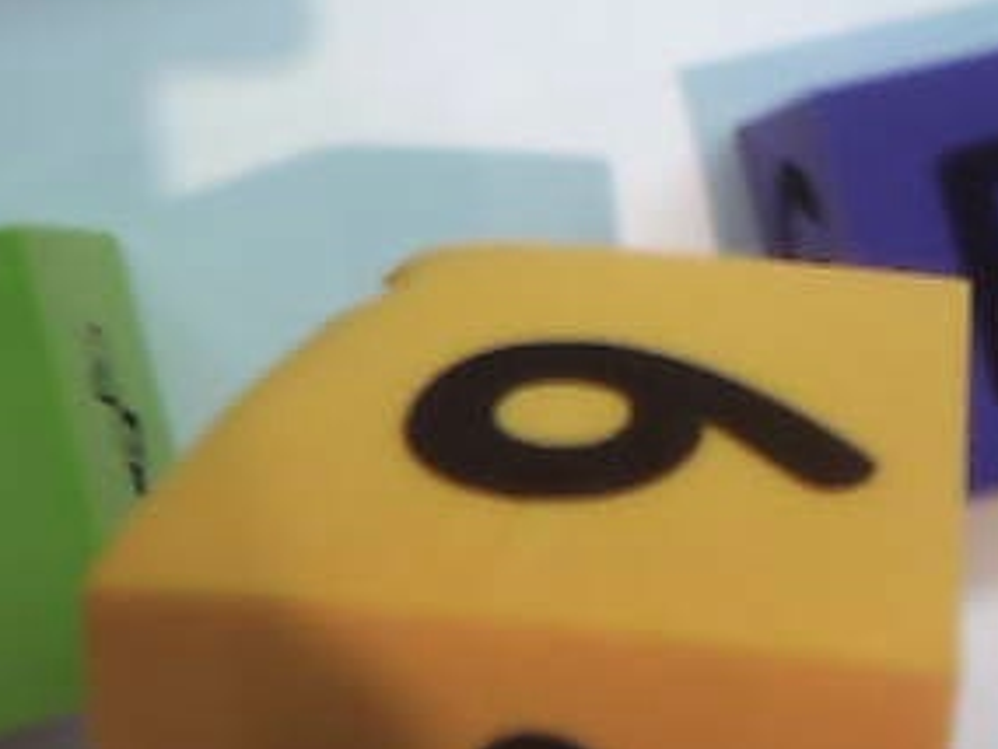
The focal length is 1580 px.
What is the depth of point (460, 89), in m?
0.227
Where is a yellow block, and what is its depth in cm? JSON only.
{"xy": [527, 652], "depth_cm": 8.5}
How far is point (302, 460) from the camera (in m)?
0.101
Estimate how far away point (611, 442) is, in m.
0.105
